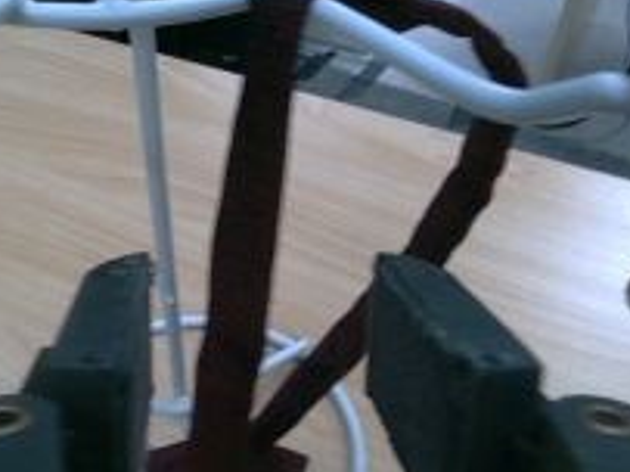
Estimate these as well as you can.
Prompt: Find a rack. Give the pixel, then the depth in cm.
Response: 153,175, 18 centimetres

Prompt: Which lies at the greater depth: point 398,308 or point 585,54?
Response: It's point 585,54.

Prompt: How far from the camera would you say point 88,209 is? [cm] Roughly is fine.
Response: Around 36 centimetres.

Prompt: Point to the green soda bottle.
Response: I can't answer that: there isn't a green soda bottle in the photo.

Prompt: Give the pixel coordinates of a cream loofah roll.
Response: I'd need a view that shows the cream loofah roll, and this one doesn't.

